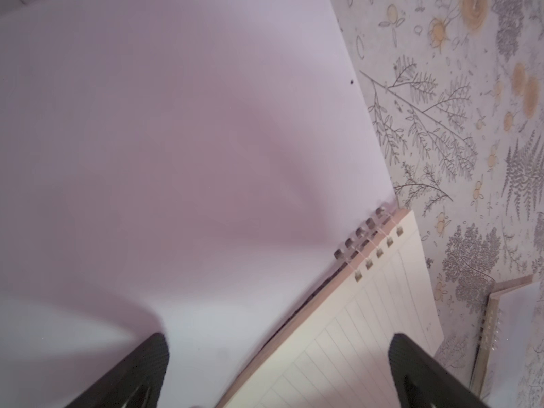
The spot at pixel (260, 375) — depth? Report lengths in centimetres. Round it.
12 cm.
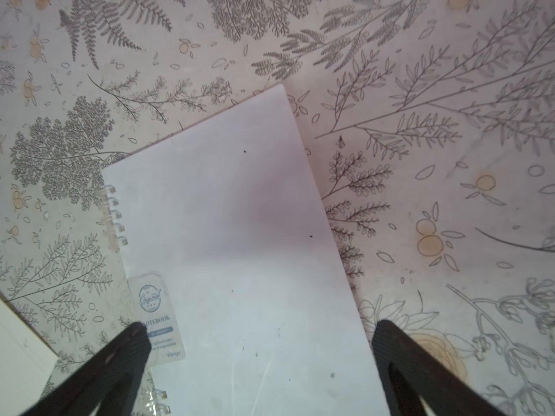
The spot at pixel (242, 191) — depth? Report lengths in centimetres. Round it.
16 cm.
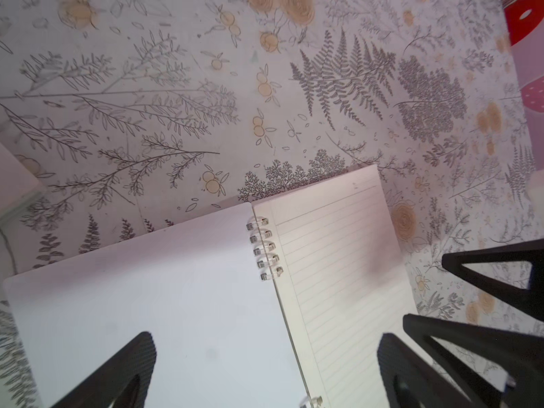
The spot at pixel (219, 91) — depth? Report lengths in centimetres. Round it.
18 cm.
